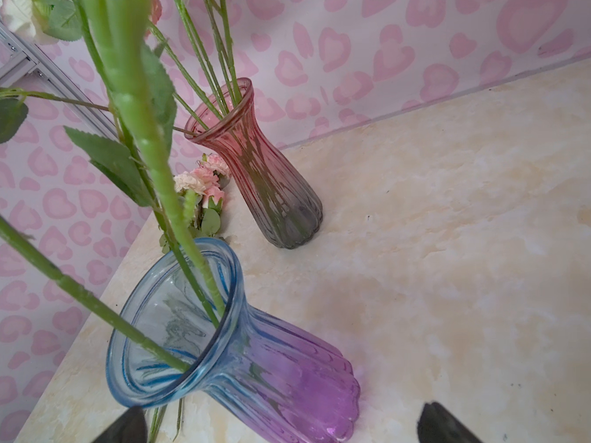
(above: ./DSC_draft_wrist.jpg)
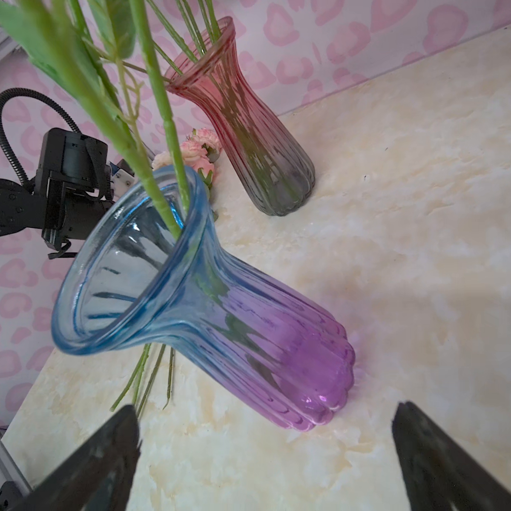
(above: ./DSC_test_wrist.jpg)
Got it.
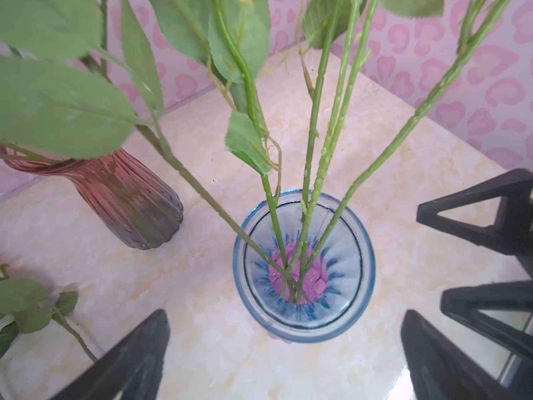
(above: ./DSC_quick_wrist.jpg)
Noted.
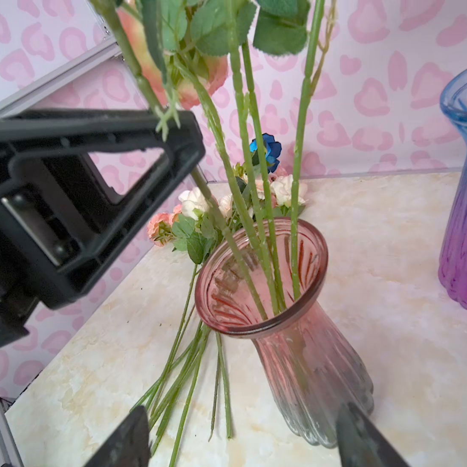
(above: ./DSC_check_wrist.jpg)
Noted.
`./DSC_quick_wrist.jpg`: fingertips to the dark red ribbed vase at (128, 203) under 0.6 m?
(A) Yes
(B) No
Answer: A
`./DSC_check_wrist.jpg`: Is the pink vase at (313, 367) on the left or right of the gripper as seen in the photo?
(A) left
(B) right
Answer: B
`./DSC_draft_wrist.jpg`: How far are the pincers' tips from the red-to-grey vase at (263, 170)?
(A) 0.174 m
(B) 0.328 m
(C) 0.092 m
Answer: B
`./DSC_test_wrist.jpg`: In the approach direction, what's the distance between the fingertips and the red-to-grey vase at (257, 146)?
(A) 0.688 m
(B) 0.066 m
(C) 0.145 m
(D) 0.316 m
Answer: D
